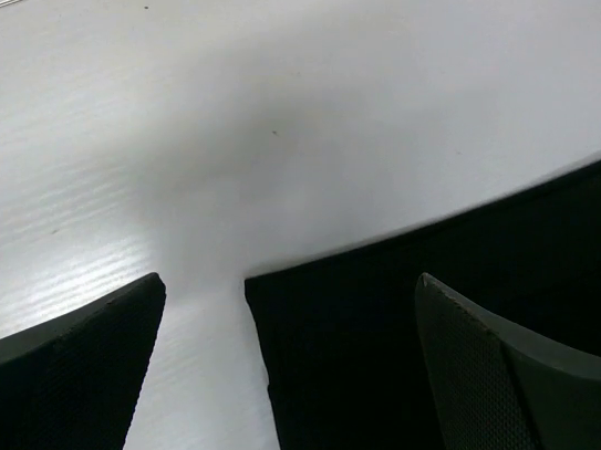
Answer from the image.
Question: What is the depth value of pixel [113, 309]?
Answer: ~109 mm.

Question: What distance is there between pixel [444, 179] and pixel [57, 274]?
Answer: ~221 mm.

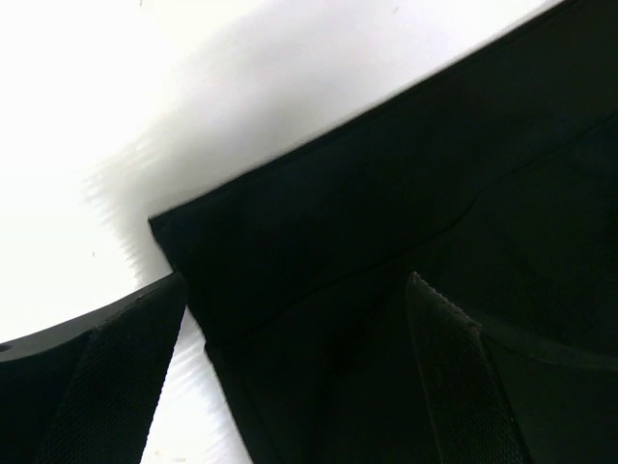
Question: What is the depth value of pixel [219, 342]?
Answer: ~181 mm.

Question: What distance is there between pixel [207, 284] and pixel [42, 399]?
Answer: ~107 mm.

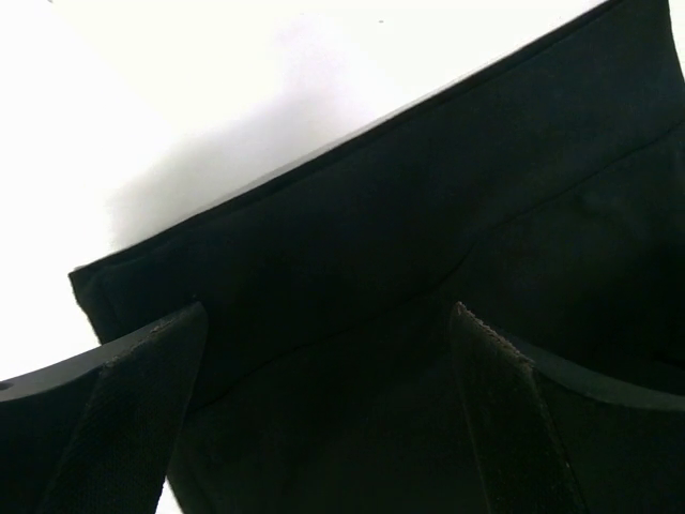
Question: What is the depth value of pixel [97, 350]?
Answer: ~98 mm.

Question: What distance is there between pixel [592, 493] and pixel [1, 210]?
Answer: ~180 mm.

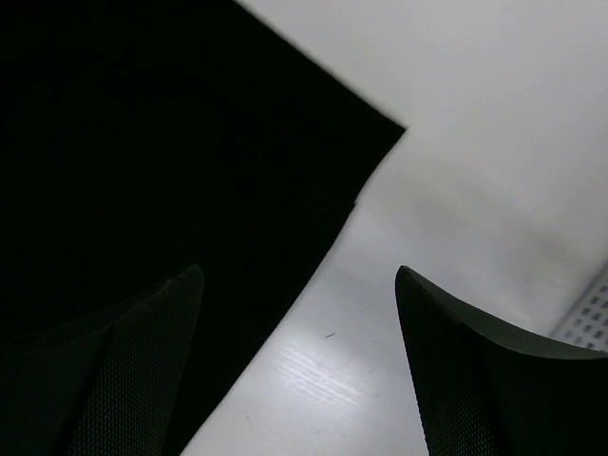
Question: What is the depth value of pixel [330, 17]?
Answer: ~249 mm.

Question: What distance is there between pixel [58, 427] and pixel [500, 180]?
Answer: ~289 mm.

